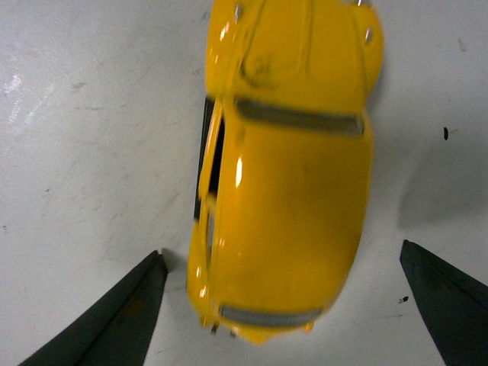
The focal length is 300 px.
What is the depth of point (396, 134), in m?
0.107
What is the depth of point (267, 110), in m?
0.067
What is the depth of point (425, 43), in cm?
10.2
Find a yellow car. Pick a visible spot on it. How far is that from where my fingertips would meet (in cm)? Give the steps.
Where the fingertips would meet: pixel (268, 254), depth: about 10.0 cm
Yellow car: pixel (293, 65), depth: about 6.8 cm
Forward = object depth - fingertip depth = 6.8 - 10.0 = -3.2 cm
Right of the fingertips: about 0.3 cm
Down from the fingertips: about -5.0 cm
Distance = sqrt(forward^2 + right^2 + down^2) = sqrt((-3.2)^2 + 0.3^2 + (-5.0)^2) = 5.9 cm
